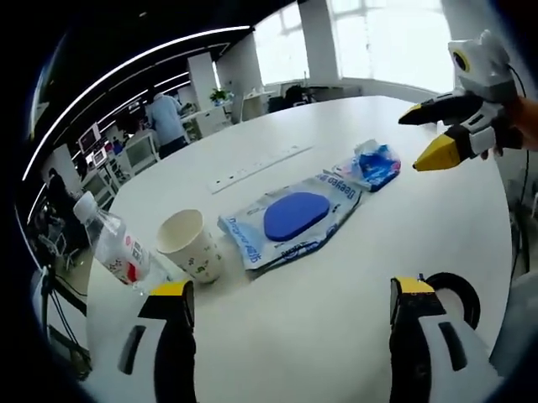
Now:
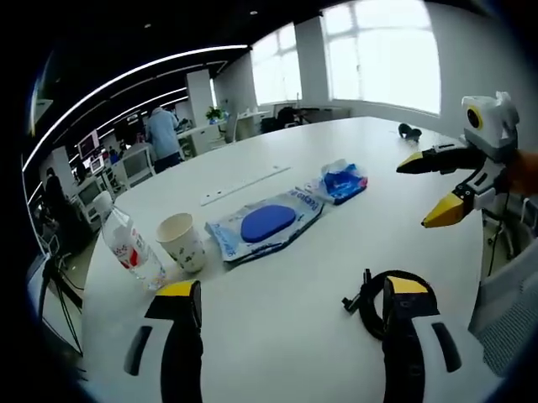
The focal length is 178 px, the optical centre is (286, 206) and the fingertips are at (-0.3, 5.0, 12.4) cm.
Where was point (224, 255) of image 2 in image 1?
[247, 261]
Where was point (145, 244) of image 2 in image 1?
[145, 252]
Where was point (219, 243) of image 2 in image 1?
[239, 244]
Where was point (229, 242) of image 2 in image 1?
[251, 242]
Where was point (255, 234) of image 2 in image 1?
[282, 231]
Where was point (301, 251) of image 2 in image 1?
[340, 250]
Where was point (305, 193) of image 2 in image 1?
[337, 178]
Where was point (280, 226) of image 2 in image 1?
[313, 219]
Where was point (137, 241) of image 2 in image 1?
[133, 251]
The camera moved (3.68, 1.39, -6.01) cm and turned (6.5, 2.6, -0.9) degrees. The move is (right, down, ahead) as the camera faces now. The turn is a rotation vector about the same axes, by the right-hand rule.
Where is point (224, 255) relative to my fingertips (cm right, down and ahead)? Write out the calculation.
Match in image 1: (247, 261)
Lens distortion: small
With the camera's turn undone = (247, 261) rotated by (-6.5, -2.6, 0.9) degrees = (235, 284)
Parallax in y = 284 - 255 = 29 px
Pixels from centre = 284 - 206 = 78 px
Depth = (focal length * move down - pixels from centre * move ahead) / parallax = (178 * 1.39 - 78 * (-6.01)) / 29 = (247.42 - (-468.78)) / 29 = 716.2 / 29 = 24.7 cm
Right of the camera: about -9.1 cm
Down from the camera: about 7.2 cm
From the fingertips = (right, down, depth) - fingertips = (-9.1, 7.2, 24.7) - (-0.3, 5.0, 12.4) = (-8.8, 2.2, 12.3) cm
Would closing now pinch that exact spot? no
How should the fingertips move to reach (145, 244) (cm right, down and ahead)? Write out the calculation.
Match in image 1: (145, 252)
Lens distortion: significant, but it mostly cancels in the depth
With the camera's turn undone = (145, 252) rotated by (-6.5, -2.6, 0.9) degrees = (125, 274)
Parallax in y = 274 - 244 = 30 px
Pixels from centre = 274 - 206 = 68 px
Depth = (focal length * move down - pixels from centre * move ahead) / parallax = (178 * 1.39 - 68 * (-6.01)) / 30 = (247.42 - (-408.68)) / 30 = 656.1 / 30 = 21.9 cm
Right of the camera: about -23.0 cm
Down from the camera: about 6.2 cm
From the fingertips = (right, down, depth) - fingertips = (-23.0, 6.2, 21.9) - (-0.3, 5.0, 12.4) = (-22.7, 1.2, 9.5) cm
Would closing now pinch that exact spot? no
